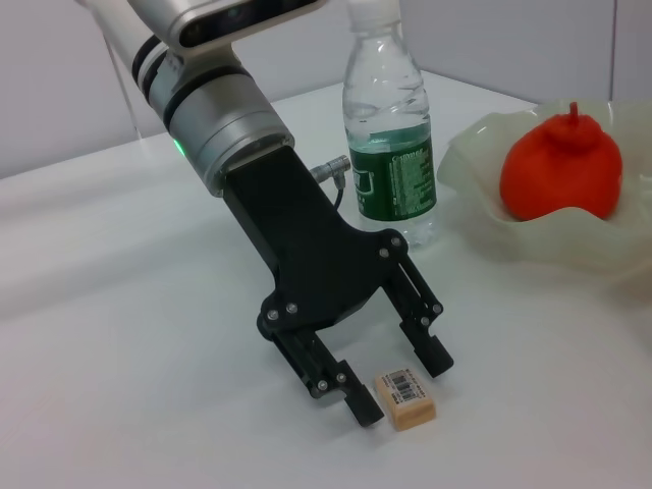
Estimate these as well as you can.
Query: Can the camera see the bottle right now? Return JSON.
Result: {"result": true}
